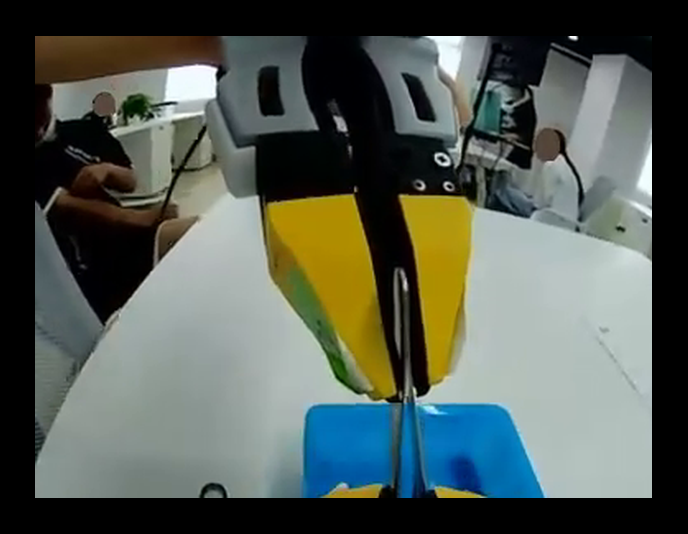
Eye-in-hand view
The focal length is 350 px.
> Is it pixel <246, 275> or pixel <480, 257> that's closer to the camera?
pixel <246, 275>
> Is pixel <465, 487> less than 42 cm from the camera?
Yes.
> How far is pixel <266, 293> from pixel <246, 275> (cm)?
5
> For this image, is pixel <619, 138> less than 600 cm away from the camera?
Yes.
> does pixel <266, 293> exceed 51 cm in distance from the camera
No.
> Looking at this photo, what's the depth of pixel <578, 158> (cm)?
335
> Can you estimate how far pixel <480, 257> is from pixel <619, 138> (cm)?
404
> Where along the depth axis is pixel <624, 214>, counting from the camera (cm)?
262
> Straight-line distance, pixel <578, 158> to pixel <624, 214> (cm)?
106
